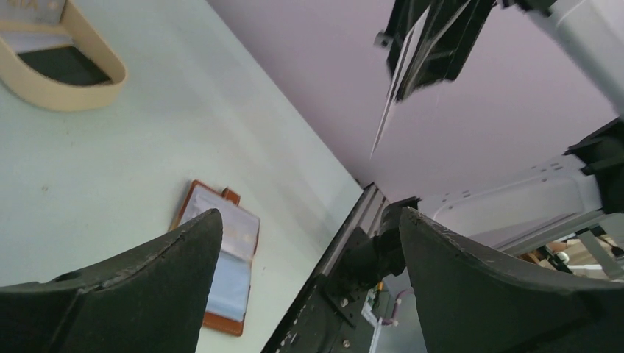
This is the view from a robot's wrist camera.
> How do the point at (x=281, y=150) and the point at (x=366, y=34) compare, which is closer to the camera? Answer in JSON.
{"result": "point at (x=281, y=150)"}
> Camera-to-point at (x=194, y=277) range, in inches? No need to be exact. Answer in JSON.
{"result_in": 4}
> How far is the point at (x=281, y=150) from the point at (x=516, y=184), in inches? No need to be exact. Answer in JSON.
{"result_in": 15}
